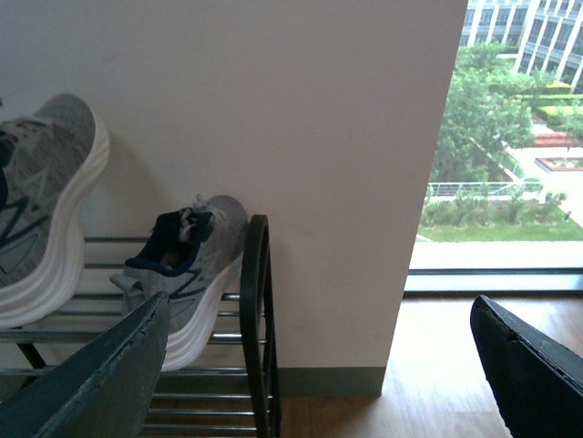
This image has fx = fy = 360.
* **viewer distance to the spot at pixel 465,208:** 102.7 cm
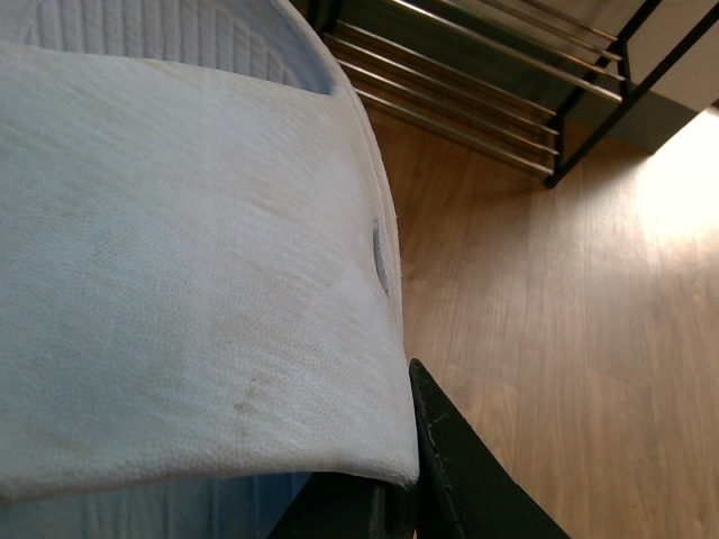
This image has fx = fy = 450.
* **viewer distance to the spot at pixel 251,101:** 7.5 cm
